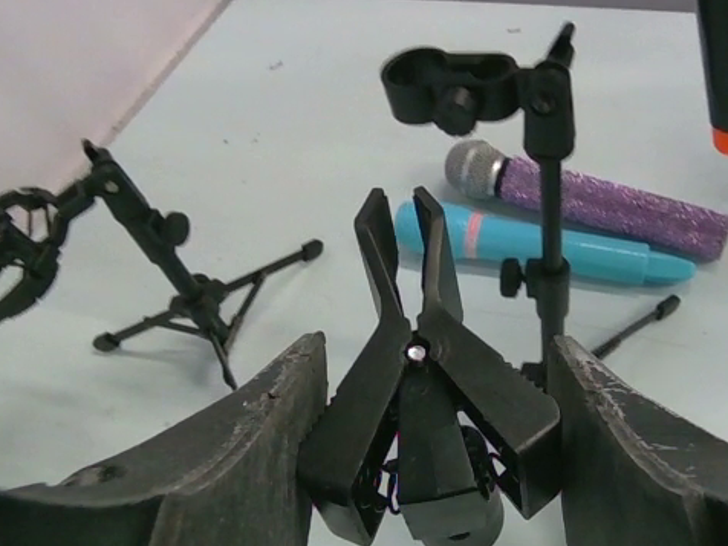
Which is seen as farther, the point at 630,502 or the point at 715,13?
the point at 715,13

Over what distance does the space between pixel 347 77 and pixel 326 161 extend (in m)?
0.135

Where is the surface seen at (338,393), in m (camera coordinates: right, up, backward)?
(-0.004, -0.023, -0.127)

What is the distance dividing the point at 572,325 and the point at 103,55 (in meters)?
0.595

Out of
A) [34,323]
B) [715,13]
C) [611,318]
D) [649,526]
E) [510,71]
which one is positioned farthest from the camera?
[34,323]

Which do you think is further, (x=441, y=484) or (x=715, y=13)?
(x=715, y=13)

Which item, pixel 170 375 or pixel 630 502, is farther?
pixel 170 375

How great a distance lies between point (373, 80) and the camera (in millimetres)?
722

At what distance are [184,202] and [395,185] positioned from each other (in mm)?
209

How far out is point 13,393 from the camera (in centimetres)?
56.6

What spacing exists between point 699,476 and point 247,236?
22.42 inches

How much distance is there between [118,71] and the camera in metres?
0.789

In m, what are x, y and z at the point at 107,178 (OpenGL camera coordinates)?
(-0.144, 0.054, -0.393)

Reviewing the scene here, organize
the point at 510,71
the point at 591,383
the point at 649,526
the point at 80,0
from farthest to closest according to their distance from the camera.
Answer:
the point at 80,0
the point at 510,71
the point at 591,383
the point at 649,526

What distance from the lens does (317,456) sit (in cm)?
11.9

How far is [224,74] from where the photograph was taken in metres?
0.793

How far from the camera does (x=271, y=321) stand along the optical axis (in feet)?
1.805

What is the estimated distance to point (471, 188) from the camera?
556mm

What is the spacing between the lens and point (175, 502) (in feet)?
0.215

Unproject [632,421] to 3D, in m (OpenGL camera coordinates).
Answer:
(0.038, -0.021, -0.090)

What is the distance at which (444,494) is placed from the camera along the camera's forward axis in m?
0.113

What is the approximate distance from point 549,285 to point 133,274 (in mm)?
415

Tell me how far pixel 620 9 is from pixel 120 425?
655 mm
